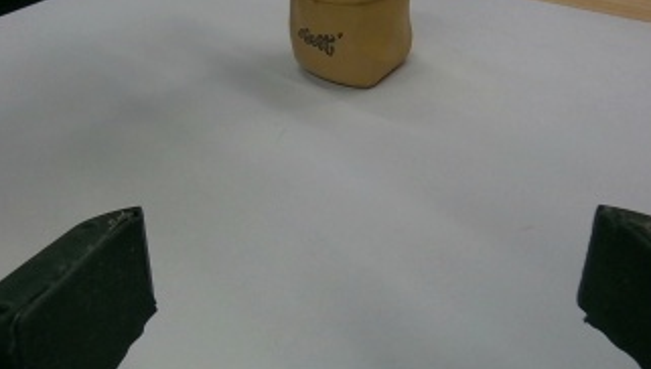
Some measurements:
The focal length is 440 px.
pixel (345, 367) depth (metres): 0.161
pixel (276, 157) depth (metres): 0.256
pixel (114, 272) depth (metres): 0.077
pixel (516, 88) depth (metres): 0.275
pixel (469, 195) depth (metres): 0.215
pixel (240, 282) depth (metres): 0.195
